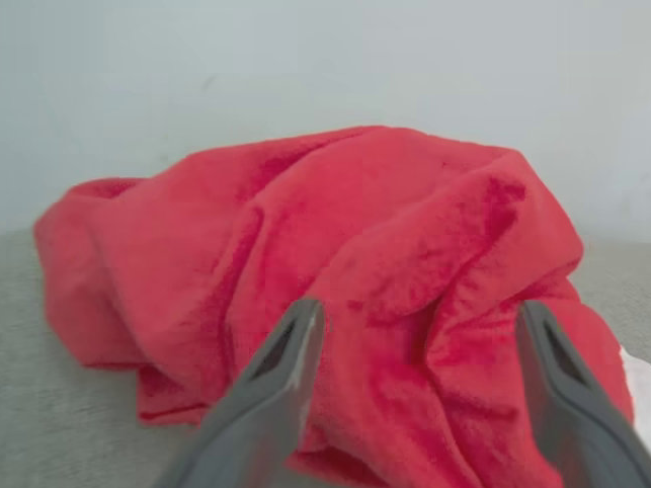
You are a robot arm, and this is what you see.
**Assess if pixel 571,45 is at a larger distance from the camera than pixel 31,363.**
Yes.

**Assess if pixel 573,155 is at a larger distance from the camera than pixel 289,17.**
Yes.

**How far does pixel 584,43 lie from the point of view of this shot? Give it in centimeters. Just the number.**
56.3

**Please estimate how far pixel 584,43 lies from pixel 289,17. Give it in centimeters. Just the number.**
35.4

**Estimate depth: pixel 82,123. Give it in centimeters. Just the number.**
50.7

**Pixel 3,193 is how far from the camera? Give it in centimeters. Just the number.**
52.9

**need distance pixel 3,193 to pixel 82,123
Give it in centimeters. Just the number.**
10.7

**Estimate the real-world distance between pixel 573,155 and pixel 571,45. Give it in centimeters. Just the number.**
16.3

